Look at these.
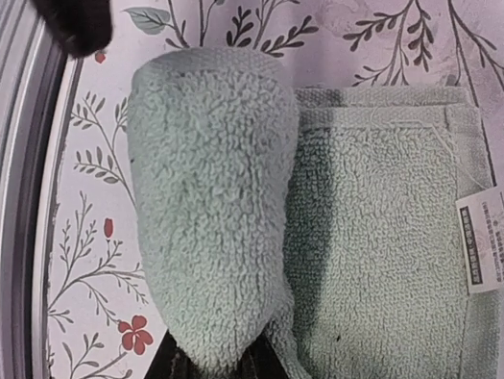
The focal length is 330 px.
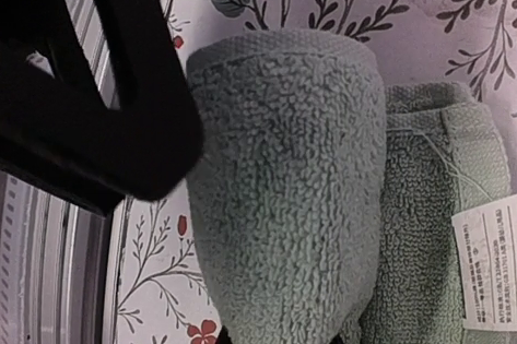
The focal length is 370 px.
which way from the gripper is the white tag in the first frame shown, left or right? right
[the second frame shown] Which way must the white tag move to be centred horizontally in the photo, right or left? left
